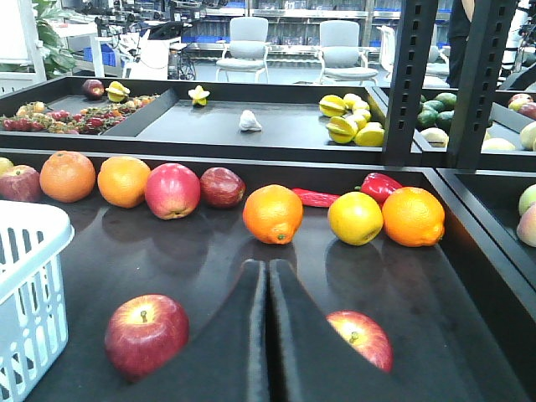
**Give me the depth of the basket seen at (36, 230). In millimetres, please.**
425

**How far left or right, up or down, and forward or back must the fingertips move to reach the dark apple seen at (147, 331) in millimetres?**
109 to the left / 189 down / 208 forward

**hmm, the basket seen at (36, 230)... left of my hand or right?**
left

